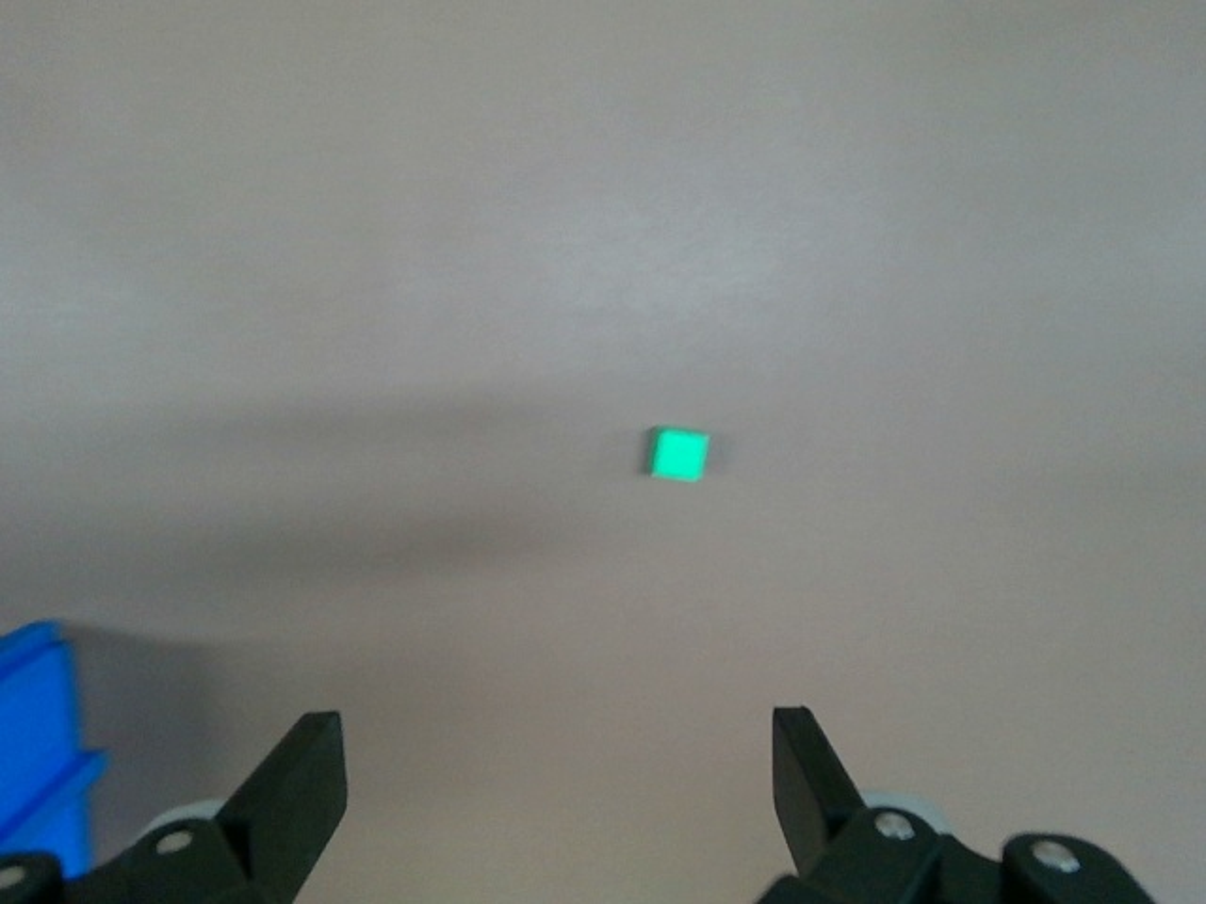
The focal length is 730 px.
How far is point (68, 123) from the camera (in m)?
0.53
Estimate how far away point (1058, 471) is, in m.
0.63
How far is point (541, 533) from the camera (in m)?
0.60
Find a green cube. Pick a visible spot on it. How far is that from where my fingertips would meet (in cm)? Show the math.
Where the fingertips would meet: at (559, 720), depth: about 16.4 cm
Green cube: at (675, 451), depth: about 56.7 cm
Forward = object depth - fingertip depth = 56.7 - 16.4 = 40.3 cm
Right of the fingertips: about 6.3 cm
Down from the fingertips: about -6.3 cm
Straight-line distance = sqrt(forward^2 + right^2 + down^2) = sqrt(40.3^2 + 6.3^2 + (-6.3)^2) = 41.3 cm
